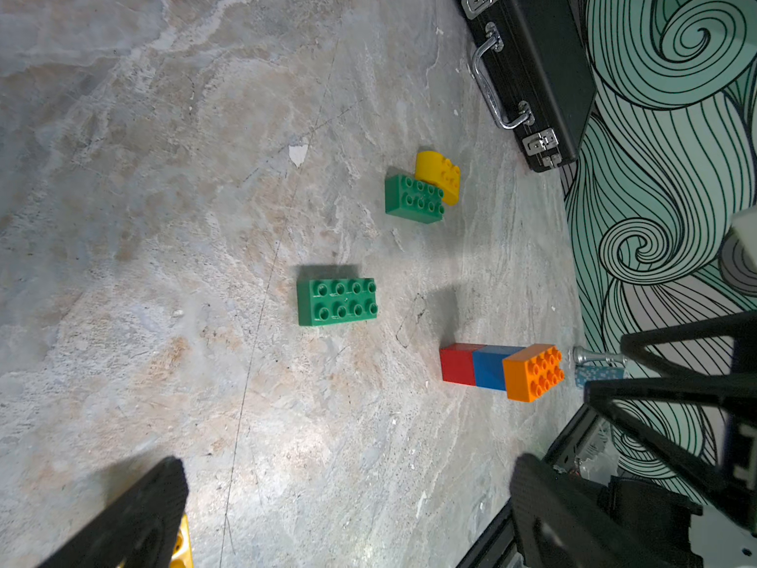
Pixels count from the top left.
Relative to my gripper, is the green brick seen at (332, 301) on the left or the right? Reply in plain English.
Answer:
Pretty sure it's left.
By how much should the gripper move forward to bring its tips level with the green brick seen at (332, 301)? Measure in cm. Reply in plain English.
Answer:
About 15.5 cm, forward only.
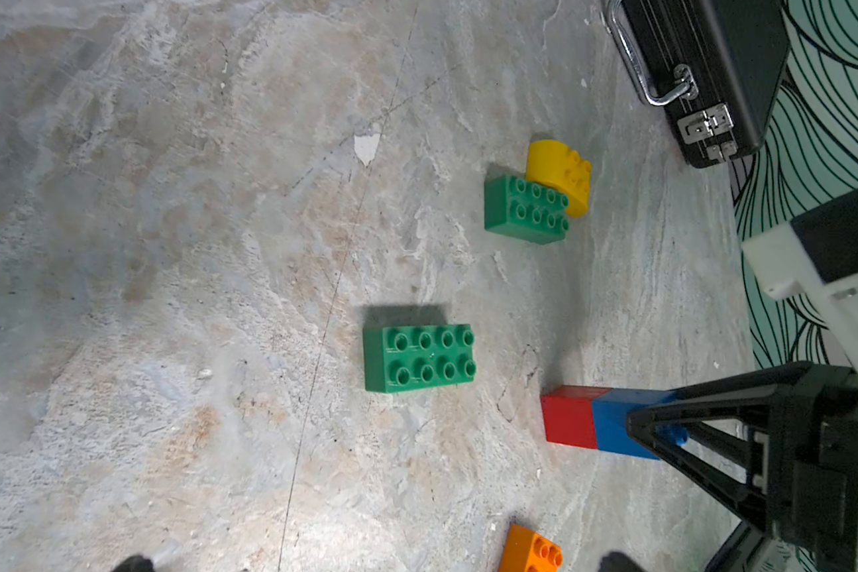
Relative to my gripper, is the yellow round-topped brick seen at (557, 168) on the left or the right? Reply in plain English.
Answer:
Pretty sure it's right.
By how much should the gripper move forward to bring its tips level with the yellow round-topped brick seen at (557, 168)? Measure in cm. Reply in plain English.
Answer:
About 27.2 cm, forward only.
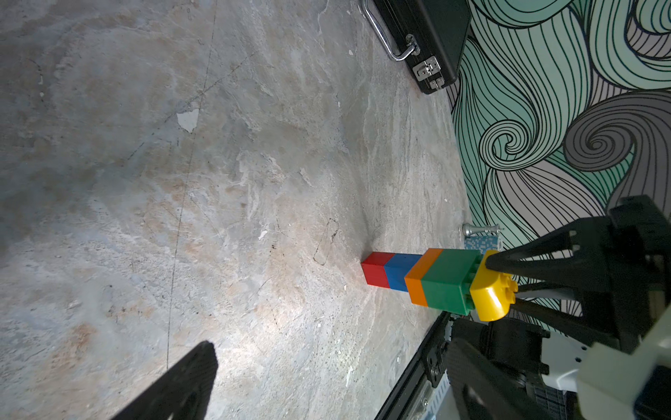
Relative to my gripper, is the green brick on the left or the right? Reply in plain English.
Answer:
Pretty sure it's right.
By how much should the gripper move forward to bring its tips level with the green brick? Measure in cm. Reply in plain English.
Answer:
About 12.0 cm, forward only.
